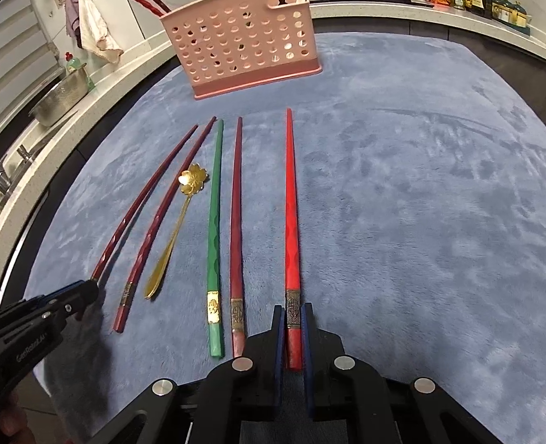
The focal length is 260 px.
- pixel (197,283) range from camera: 161 millimeters
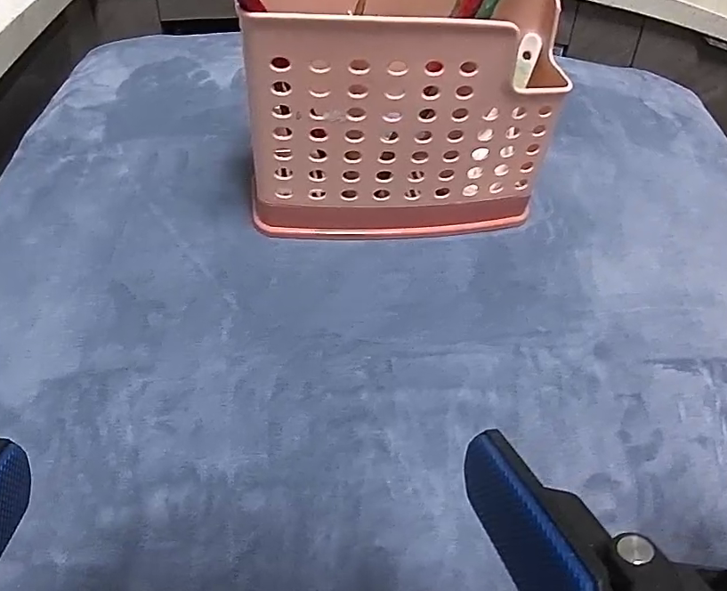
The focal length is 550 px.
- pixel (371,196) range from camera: 317 millimeters
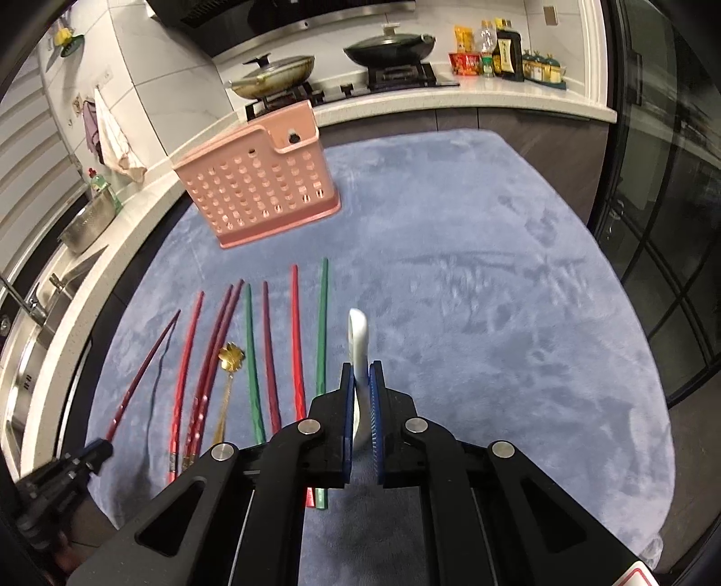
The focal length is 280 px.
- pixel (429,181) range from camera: 356 millimeters
